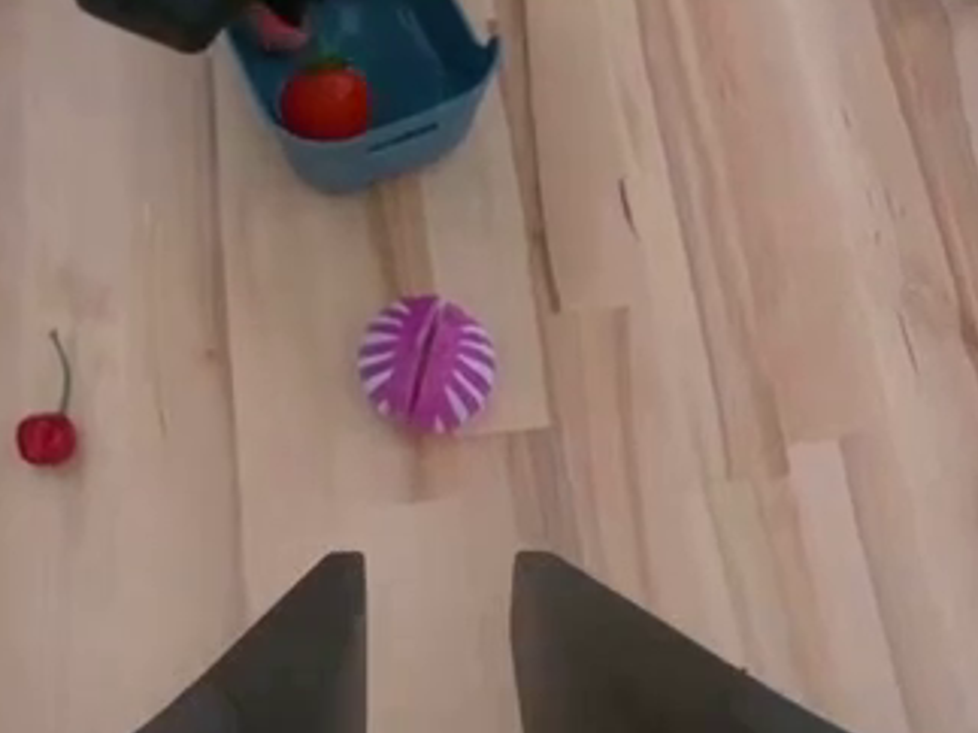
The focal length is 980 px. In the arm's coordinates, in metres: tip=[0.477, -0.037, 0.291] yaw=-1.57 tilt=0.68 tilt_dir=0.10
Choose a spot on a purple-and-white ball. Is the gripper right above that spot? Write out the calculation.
Purple-and-white ball: pixel (431, 361)
Spot straight below the gripper: (444, 698)
Error right in the image ≈ -0.002 m
Error up in the image ≈ 0.128 m
Image right, in the arm's axes = (cos(yaw), sin(yaw)) = (cos(-1.57), sin(-1.57)) = (0.001, -1.000)
Image up, in the arm's axes = (-sin(yaw), cos(yaw)) = (1.000, 0.001)
Move = error right × image right + error up × image up = -0.002 × (0.001, -1.000) + 0.128 × (1.000, 0.001) = (0.128, 0.002) m
Target = tip + move = (0.477, -0.037) + (0.128, 0.002) = (0.605, -0.035) m
Length of the move = √(0.128² + 0.002²) = 0.128 m
Lined up (within 0.02 m)? 0.128 ≥ 0.02, so no
